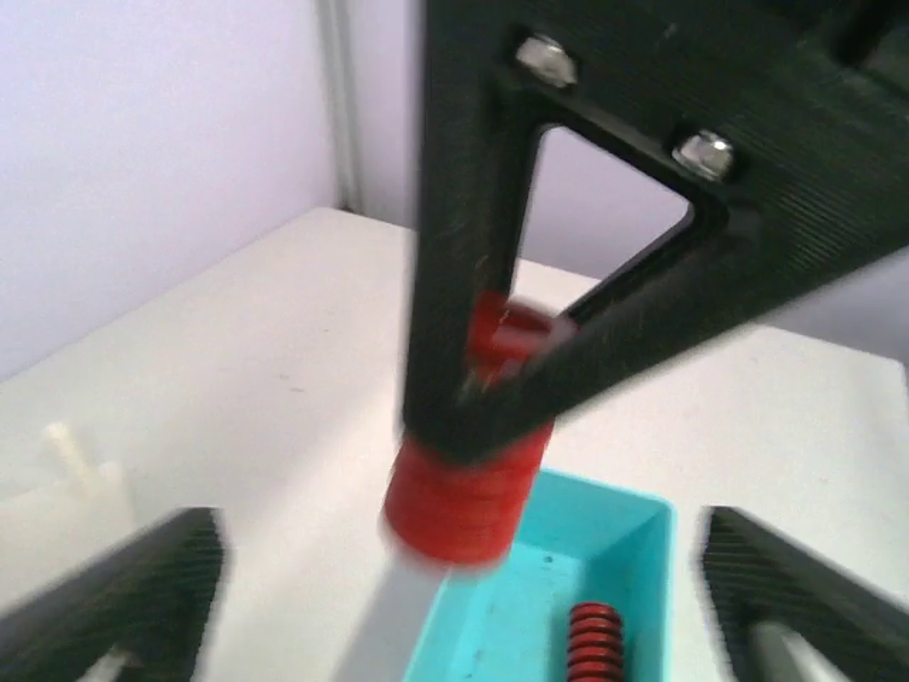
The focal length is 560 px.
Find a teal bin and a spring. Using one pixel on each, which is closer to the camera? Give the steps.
Teal bin: pixel (594, 543), depth ≈ 34.3 cm
Spring: pixel (594, 624), depth ≈ 29.3 cm
Compare the depths: 29.3 < 34.3
Closer: spring
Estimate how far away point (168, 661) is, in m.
0.082
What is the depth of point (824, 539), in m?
0.369
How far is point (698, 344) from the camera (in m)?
0.078
